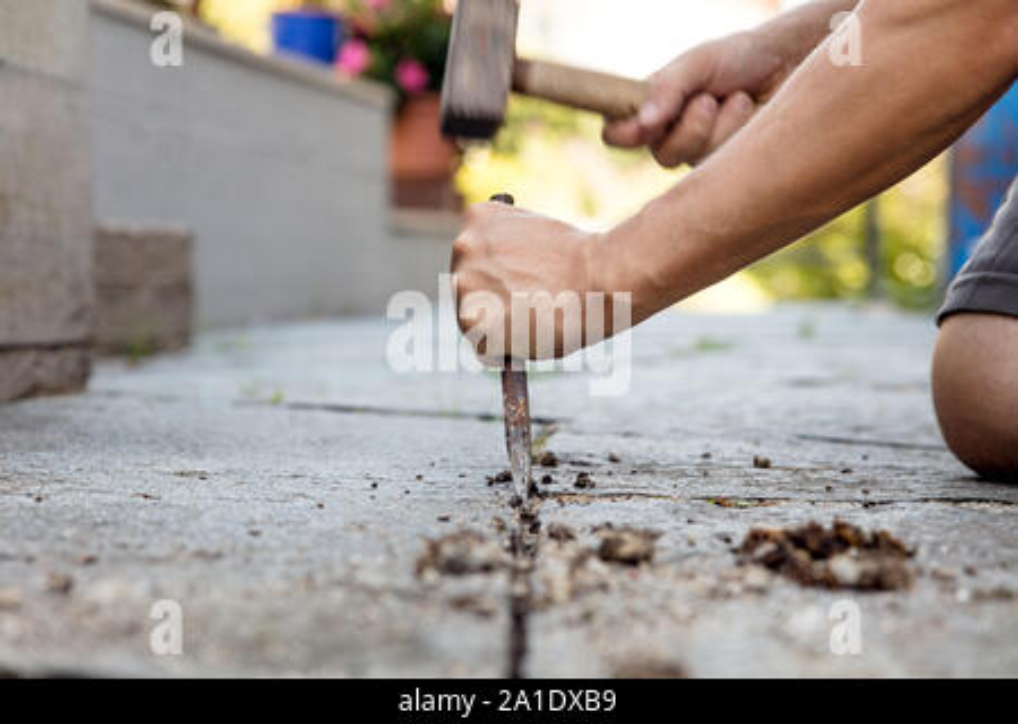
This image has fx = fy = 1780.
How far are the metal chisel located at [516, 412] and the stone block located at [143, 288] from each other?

1.03 m

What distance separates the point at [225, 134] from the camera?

2.62 m

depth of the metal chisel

1.11 m

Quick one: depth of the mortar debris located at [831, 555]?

0.99 m

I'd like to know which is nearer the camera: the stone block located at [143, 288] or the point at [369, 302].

The stone block located at [143, 288]

